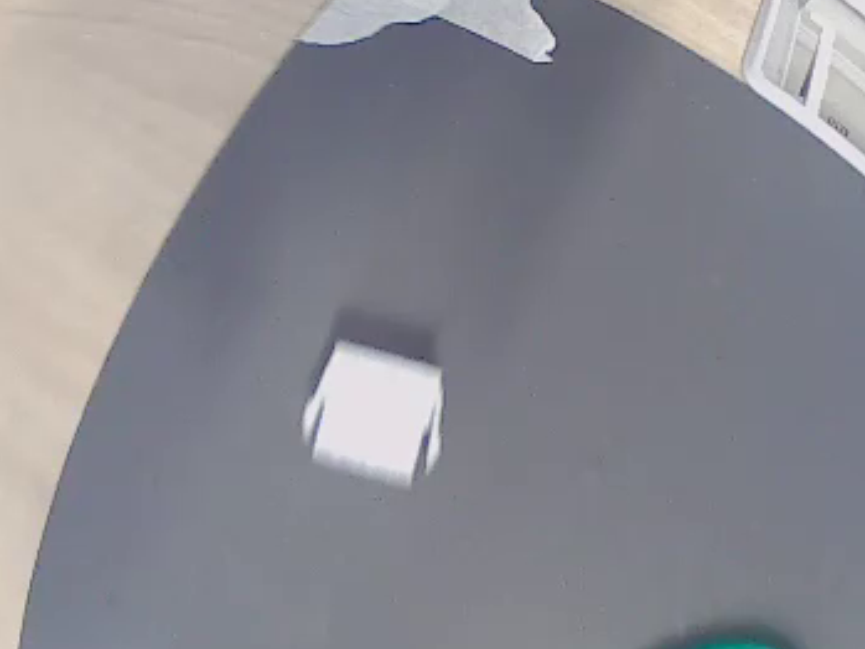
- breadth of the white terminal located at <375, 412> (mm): 31
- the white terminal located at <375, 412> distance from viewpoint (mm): 158
